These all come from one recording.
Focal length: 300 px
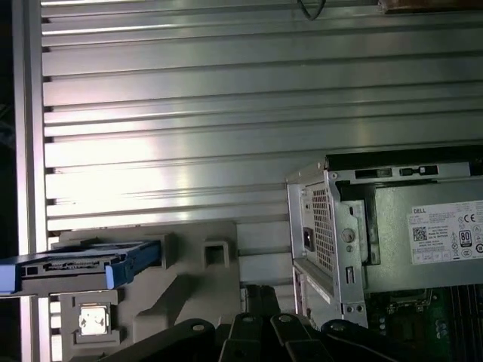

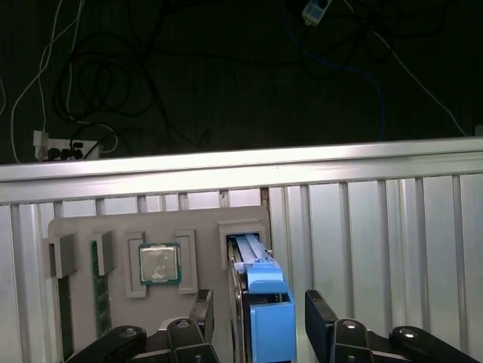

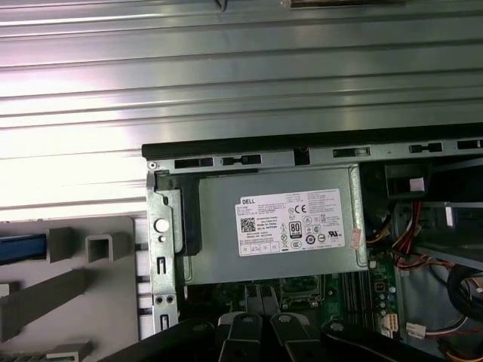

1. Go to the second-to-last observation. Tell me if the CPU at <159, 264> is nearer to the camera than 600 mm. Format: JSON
{"result": true}
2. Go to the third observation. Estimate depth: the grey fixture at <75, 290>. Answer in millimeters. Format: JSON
{"result_mm": 343}
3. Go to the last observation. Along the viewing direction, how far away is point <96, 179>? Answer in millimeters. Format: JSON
{"result_mm": 375}
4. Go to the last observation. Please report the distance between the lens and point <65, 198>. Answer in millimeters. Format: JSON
{"result_mm": 373}
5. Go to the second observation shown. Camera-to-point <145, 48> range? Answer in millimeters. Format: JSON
{"result_mm": 1104}
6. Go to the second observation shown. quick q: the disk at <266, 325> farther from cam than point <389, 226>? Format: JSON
{"result": false}
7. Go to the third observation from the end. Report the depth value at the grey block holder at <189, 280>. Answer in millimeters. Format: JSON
{"result_mm": 363}
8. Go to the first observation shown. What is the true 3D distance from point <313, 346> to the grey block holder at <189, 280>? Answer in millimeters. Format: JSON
{"result_mm": 296}
